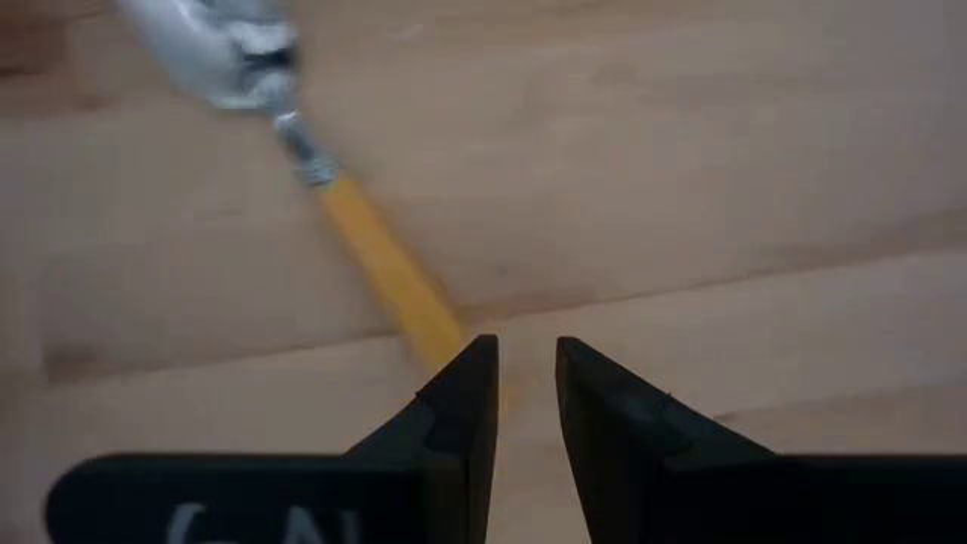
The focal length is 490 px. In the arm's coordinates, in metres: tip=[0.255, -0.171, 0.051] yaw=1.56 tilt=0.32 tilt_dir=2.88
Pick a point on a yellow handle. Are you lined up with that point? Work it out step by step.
Yellow handle: pixel (431, 327)
Where the gripper would land: (502, 324)
Error right in the picture ~ -0.025 m
Error up in the picture ~ 0.000 m
Picture right, in the arm's axes = (cos(yaw), sin(yaw)) = (cos(1.56), sin(1.56)) = (0.011, 1.000)
Picture up, in the arm's axes = (-sin(yaw), cos(yaw)) = (-1.000, 0.011)
Move = error right * picture right + error up * picture up = -0.025 * (0.011, 1.000) + 0.000 * (-1.000, 0.011) = (0.000, -0.025) m
New position = tip + move = (0.255, -0.171) + (0.000, -0.025) = (0.255, -0.196) m
Length of the move = sqrt(0.000**2 + (-0.025)**2) = 0.025 m
Lined up (within 0.02 m)? 0.025 >= 0.02, so no
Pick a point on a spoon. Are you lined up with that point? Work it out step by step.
Spoon: pixel (370, 248)
Where the gripper would land: (502, 324)
Error right in the picture ~ -0.045 m
Error up in the picture ~ 0.027 m
Picture right, in the arm's axes = (cos(yaw), sin(yaw)) = (cos(1.56), sin(1.56)) = (0.011, 1.000)
Picture up, in the arm's axes = (-sin(yaw), cos(yaw)) = (-1.000, 0.011)
Move = error right * picture right + error up * picture up = -0.045 * (0.011, 1.000) + 0.027 * (-1.000, 0.011) = (-0.027, -0.045) m
New position = tip + move = (0.255, -0.171) + (-0.027, -0.045) = (0.228, -0.216) m
Length of the move = sqrt((-0.027)**2 + (-0.045)**2) = 0.052 m
Lined up (within 0.02 m)? 0.052 >= 0.02, so no
